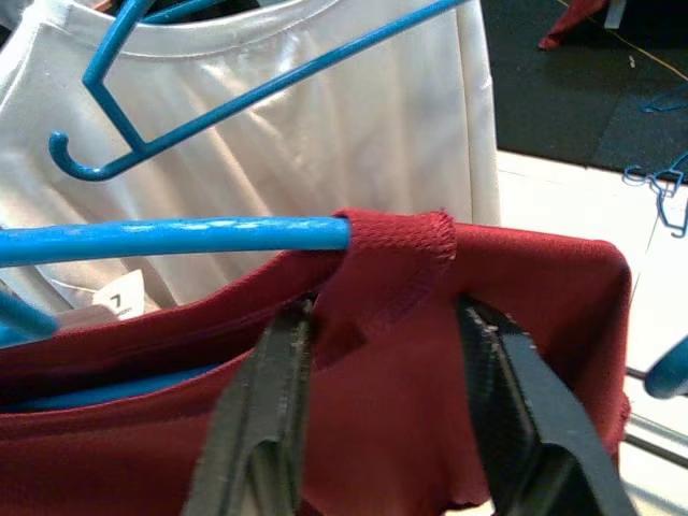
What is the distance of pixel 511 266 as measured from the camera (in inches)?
4.10

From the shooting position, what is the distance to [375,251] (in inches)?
3.33

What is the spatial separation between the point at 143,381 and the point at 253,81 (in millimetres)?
236

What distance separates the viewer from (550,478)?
6.8 centimetres

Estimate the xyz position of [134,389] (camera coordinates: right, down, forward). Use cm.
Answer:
(-5.5, 3.6, 11.3)

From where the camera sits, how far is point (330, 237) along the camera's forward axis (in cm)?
8.4

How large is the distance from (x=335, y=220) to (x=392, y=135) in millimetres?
309

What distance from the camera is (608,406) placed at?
12.8 cm

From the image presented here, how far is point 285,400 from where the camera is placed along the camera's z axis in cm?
7.4

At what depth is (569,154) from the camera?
111.1 cm

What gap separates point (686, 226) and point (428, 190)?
32.16 inches

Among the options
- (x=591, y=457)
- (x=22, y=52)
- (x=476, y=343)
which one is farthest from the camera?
(x=22, y=52)

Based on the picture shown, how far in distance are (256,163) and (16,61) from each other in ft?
0.511

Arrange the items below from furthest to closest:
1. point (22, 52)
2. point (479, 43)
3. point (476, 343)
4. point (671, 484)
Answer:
point (671, 484) > point (479, 43) > point (22, 52) > point (476, 343)

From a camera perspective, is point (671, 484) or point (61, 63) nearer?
point (61, 63)

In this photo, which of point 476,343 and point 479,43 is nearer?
point 476,343

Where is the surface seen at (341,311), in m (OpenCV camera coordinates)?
(-0.001, 0.013, 0.095)

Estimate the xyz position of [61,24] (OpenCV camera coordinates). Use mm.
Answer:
(-152, -122, 231)

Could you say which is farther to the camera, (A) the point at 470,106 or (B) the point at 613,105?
(B) the point at 613,105

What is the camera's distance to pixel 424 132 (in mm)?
384

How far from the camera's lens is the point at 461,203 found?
1.443 feet

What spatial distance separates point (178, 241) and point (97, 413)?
0.205 feet

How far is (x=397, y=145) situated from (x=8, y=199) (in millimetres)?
286
